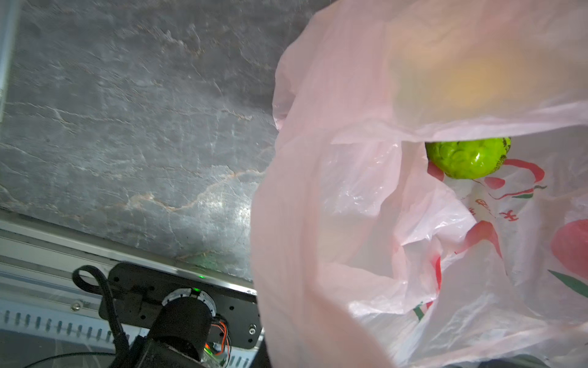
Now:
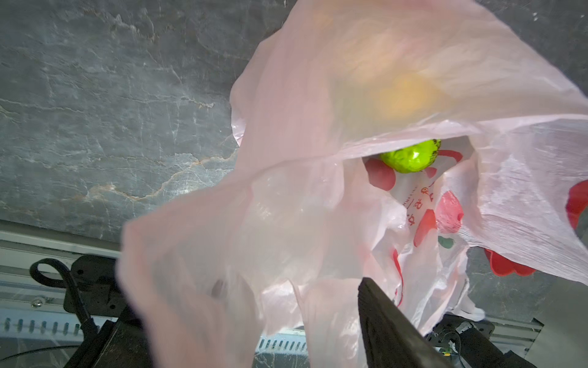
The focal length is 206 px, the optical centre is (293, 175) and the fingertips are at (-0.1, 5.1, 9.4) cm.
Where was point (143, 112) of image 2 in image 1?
[184, 123]
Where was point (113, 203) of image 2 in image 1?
[150, 212]
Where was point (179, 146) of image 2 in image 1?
[216, 158]
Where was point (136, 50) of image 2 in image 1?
[182, 64]
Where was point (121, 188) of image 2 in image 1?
[159, 198]
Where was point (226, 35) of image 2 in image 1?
[268, 47]
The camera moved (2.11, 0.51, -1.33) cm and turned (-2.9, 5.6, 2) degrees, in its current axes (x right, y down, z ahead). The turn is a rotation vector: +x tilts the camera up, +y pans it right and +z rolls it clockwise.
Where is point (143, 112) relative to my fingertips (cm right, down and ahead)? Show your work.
Match in image 1: (184, 123)
Lens distortion: small, but non-square pixels can throw off triangulation
Depth by eye ≈ 22.8 cm
Right of the camera ≈ -16.7 cm
Down from the camera ≈ -6.6 cm
Offset = (right, down, depth) − fingertips = (-16.7, -6.6, 22.8) − (-0.1, 5.1, 9.4) = (-16.6, -11.7, 13.4) cm
Is that point where the fingertips would close? no
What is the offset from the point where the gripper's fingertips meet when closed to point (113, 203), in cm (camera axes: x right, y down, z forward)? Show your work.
Match in image 1: (150, 212)
Lens distortion: small
Without the rotation = (150, 212) rotated by (2.9, -5.6, -2) degrees = (121, 209)
Shift in x = 121 − 113 = 8 px, too small to triangulate
Depth by eye ≈ 24.3 cm
Right of the camera ≈ -21.4 cm
Down from the camera ≈ 3.1 cm
Offset = (right, down, depth) − fingertips = (-21.4, 3.1, 24.3) − (-0.1, 5.1, 9.4) = (-21.3, -2.0, 14.9) cm
Is that point where the fingertips would close? no
